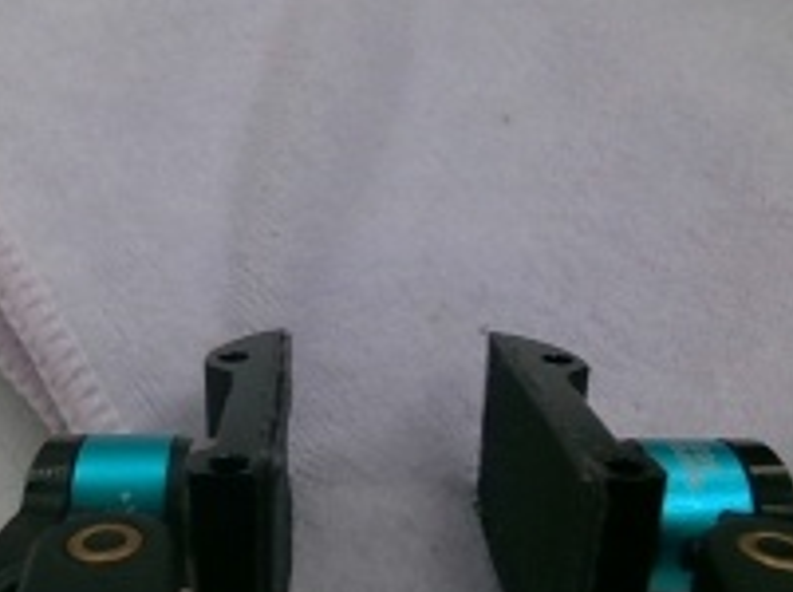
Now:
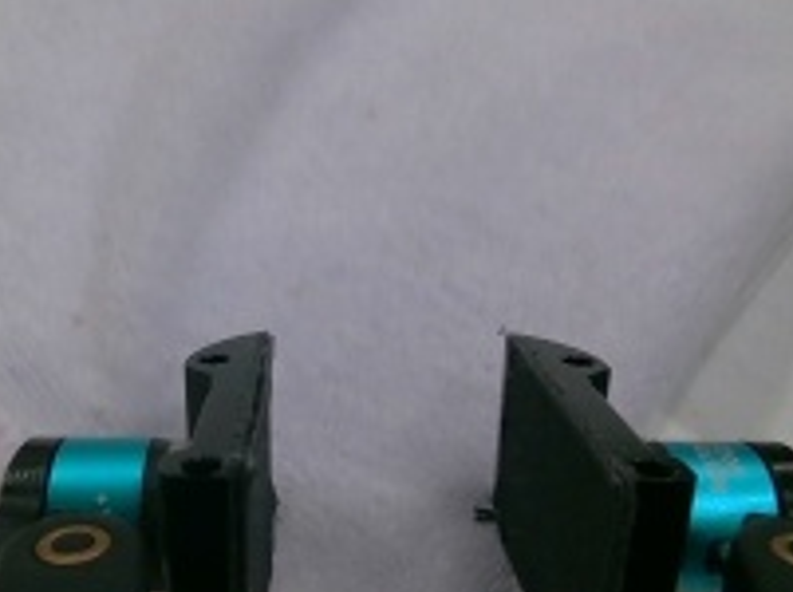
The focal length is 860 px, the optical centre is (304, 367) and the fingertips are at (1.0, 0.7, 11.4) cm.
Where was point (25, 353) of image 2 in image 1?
[151, 366]
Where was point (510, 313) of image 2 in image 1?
[663, 351]
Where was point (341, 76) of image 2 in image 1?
[473, 78]
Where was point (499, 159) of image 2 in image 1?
[646, 173]
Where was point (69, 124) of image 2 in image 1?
[200, 123]
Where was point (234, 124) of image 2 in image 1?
[365, 127]
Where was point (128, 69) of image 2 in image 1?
[260, 66]
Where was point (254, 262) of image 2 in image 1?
[391, 281]
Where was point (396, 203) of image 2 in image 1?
[537, 219]
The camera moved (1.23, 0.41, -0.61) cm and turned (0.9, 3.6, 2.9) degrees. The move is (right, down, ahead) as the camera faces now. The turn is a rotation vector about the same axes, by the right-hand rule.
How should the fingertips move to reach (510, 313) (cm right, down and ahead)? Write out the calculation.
Same point in image 1: (663, 351)
Lens distortion: small
Corrected for the turn = (663, 351) rotated by (-0.9, -3.6, -2.9) degrees = (600, 348)
Disparity in x = 600 - 510 = 90 px
Pixels from centre = 600 - 304 = 296 px
Depth = (focal length * move right - pixels from centre * move ahead) / disparity = (860 * 1.23 - 296 * (-0.61)) / 90 = (1057.8 - (-180.56)) / 90 = 1238.36 / 90 = 13.8 cm
Right of the camera = (x - centre x) * depth / focal length = (510 - 304) * 13.8 / 860 = 3.3 cm
Down from the camera = (y - centre y) * depth / focal length = (313 - 367) * 13.8 / 860 = -0.9 cm
Offset = (right, down, depth) - fingertips = (3.3, -0.9, 13.8) - (1.0, 0.7, 11.4) = (2.3, -1.6, 2.4) cm
Would the fingertips close on that exact spot? no
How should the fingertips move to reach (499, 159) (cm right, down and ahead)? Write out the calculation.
Same point in image 1: (646, 173)
Lens distortion: small
Corrected for the turn = (646, 173) rotated by (-0.9, -3.6, -2.9) degrees = (574, 176)
Disparity in x = 574 - 499 = 75 px
Pixels from centre = 574 - 304 = 270 px
Depth = (focal length * move right - pixels from centre * move ahead) / disparity = (860 * 1.23 - 270 * (-0.61)) / 75 = (1057.8 - (-164.7)) / 75 = 1222.5 / 75 = 16.3 cm
Right of the camera = (x - centre x) * depth / focal length = (499 - 304) * 16.3 / 860 = 3.7 cm
Down from the camera = (y - centre y) * depth / focal length = (159 - 367) * 16.3 / 860 = -3.9 cm
Offset = (right, down, depth) - fingertips = (3.7, -3.9, 16.3) - (1.0, 0.7, 11.4) = (2.7, -4.6, 4.9) cm
Would the fingertips close on that exact spot? no
